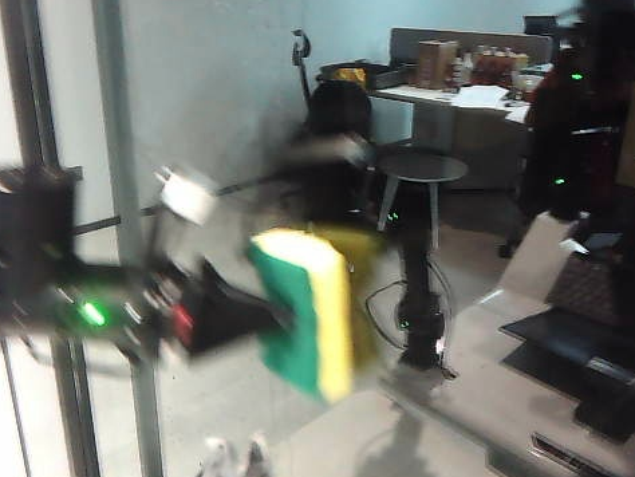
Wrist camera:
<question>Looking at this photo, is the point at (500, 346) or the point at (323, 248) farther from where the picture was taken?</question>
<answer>point at (500, 346)</answer>
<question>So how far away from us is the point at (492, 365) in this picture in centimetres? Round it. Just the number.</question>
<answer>116</answer>
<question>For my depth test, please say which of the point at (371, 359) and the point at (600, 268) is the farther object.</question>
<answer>point at (600, 268)</answer>
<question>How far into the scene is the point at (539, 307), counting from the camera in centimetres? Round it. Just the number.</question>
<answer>133</answer>
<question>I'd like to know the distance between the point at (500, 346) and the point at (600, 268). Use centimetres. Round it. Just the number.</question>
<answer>30</answer>
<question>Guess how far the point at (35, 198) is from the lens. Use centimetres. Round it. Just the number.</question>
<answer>37</answer>
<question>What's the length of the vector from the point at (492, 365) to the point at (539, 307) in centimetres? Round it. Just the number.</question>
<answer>24</answer>
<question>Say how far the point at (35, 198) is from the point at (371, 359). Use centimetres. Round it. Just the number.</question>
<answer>25</answer>
